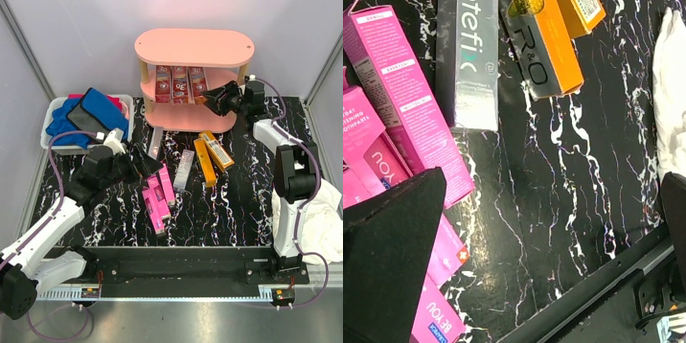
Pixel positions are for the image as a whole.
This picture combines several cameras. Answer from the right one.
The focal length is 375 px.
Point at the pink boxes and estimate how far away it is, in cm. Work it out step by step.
Location: (397, 90)
Opposite edges: (359, 11), (454, 202)
Size in the image = √((454 − 359)² + (202 − 11)²) = 213 px
Real size ≈ 15.7 cm
Distance from the camera = focal length × real size / size in the image = 375 × 15.7 / 213 = 27.6 cm
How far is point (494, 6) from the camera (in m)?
0.344
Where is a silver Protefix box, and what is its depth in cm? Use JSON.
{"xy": [468, 33], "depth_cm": 32.1}
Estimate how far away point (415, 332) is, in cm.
26.9
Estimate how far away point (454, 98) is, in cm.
30.7
